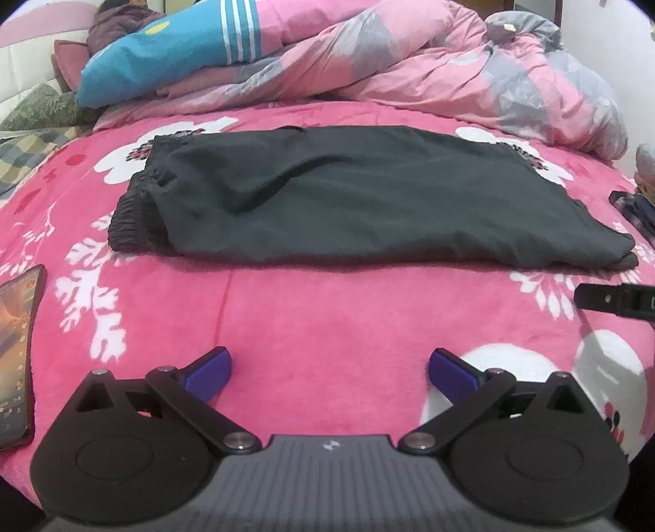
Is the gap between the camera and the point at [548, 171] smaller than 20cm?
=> no
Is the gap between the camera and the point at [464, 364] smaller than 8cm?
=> no
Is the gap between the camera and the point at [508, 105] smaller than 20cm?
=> no
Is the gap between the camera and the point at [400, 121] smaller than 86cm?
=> yes
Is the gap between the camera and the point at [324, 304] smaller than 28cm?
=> yes
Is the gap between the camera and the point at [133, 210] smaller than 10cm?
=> no
